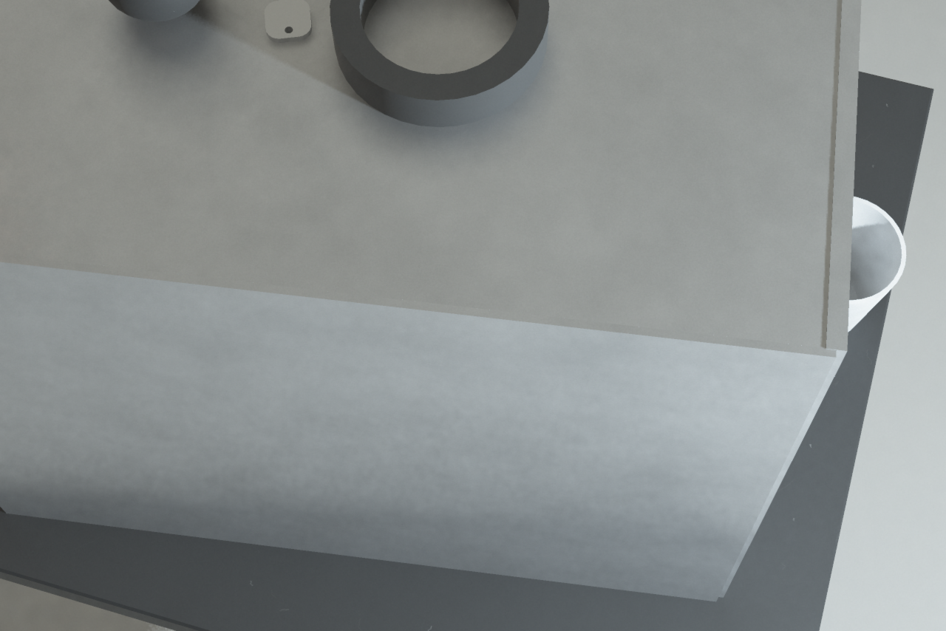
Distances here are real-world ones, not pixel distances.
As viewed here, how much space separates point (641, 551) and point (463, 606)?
0.495 feet

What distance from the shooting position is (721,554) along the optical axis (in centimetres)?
101.7

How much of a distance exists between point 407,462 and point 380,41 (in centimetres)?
25.8

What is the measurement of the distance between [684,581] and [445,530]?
0.548 feet

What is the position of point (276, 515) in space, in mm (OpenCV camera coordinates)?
(-129, 131, 1068)

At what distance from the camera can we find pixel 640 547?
1.026 metres

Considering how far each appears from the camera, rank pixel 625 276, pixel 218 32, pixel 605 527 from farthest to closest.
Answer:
pixel 605 527 > pixel 218 32 > pixel 625 276

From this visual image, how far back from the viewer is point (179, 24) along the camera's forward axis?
0.801m

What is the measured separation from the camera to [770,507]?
1146mm

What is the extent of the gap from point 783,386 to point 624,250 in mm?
100

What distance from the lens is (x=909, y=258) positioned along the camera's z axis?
203.6 cm

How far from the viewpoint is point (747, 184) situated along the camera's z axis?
2.496 ft

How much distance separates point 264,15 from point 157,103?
0.069 m

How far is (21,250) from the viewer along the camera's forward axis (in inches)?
29.59

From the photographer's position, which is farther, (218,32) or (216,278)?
(218,32)

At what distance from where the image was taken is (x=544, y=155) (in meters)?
0.768

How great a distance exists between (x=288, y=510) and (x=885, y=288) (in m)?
0.431

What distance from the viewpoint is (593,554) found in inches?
41.50

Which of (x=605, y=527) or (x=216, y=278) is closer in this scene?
(x=216, y=278)

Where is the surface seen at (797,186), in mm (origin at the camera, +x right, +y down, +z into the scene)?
(151, -60, 760)

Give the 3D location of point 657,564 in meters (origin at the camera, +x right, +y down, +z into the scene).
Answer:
(0.119, 0.161, 1.055)

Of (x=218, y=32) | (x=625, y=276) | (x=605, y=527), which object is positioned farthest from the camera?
(x=605, y=527)
